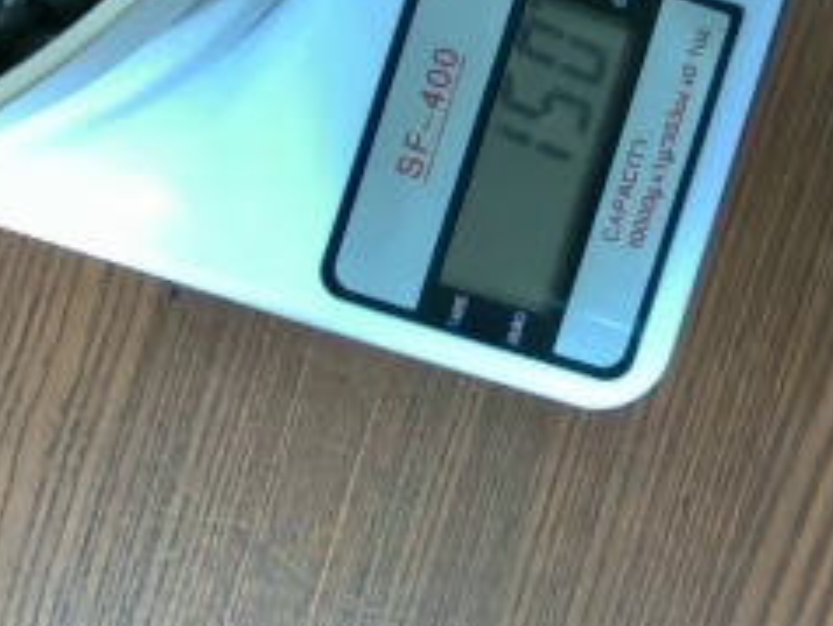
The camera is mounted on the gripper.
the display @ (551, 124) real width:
2.0 centimetres
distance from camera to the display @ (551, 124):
19.1 centimetres
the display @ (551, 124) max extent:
5.1 centimetres
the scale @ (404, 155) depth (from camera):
18.8 centimetres
